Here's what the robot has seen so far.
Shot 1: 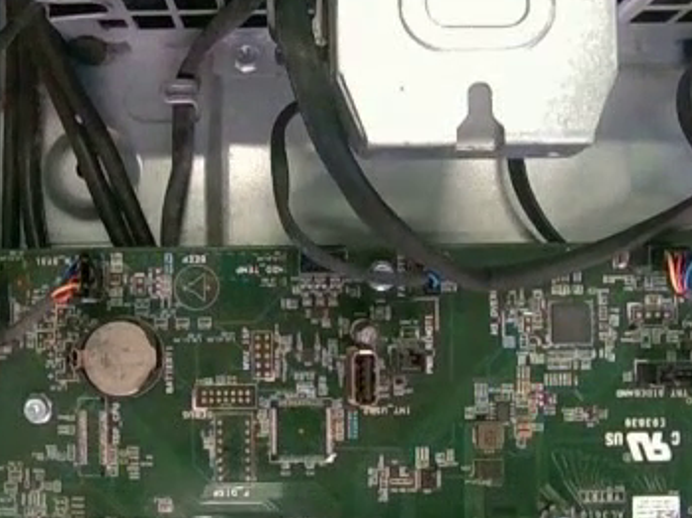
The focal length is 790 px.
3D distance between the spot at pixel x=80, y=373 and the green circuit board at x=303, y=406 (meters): 0.061
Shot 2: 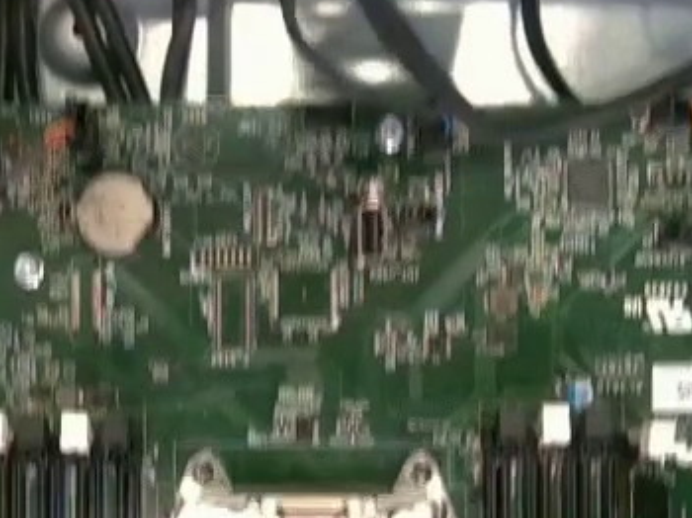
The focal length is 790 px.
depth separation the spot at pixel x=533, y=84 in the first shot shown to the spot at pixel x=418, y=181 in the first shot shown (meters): 0.094
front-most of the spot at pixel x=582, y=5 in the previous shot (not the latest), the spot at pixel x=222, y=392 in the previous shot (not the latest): spot at pixel x=582, y=5 in the previous shot (not the latest)
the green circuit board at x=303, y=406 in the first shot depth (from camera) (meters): 0.212
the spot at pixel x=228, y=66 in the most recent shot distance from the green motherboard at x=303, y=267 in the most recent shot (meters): 0.063
